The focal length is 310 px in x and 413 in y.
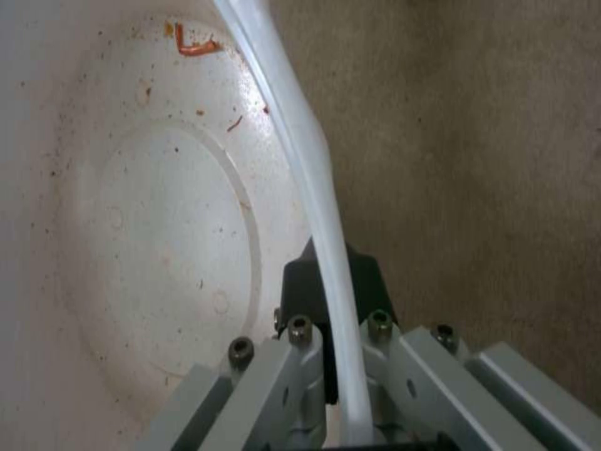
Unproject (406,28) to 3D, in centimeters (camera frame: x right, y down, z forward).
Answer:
(22.4, -32.0, 64.8)

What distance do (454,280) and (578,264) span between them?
0.229 metres

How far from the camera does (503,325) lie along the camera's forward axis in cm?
69.0

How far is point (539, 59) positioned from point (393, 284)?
1.514 ft

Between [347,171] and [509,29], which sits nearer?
[509,29]

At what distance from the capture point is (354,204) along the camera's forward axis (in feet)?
2.599

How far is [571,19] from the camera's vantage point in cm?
54.2

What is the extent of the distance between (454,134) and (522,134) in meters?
0.124

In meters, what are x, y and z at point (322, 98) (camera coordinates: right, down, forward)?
(0.050, -0.241, 0.755)

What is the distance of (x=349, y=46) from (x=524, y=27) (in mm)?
339

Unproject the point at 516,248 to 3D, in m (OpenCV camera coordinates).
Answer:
(0.468, 0.033, 0.661)

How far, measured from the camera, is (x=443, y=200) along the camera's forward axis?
2.299 ft

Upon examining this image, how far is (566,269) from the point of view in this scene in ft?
2.055

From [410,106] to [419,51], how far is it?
87 mm

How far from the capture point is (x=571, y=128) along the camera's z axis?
576mm

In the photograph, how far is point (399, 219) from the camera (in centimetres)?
75.4

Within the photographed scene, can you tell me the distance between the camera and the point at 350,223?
0.805 m

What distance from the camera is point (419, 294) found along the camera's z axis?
30.14 inches

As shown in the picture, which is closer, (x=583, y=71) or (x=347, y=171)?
(x=583, y=71)

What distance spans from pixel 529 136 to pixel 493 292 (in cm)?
26.8

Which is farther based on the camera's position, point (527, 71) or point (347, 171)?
point (347, 171)
